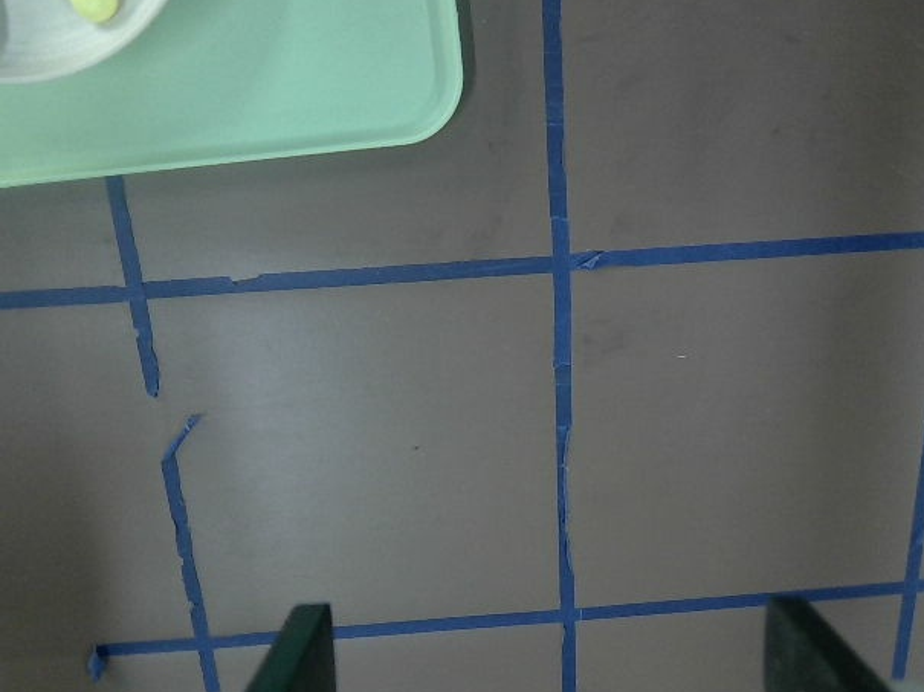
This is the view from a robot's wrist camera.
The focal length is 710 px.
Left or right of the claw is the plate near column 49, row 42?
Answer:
left
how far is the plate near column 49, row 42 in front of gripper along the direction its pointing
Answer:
21.7cm
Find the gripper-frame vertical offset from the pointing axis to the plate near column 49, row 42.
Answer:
19.9cm up
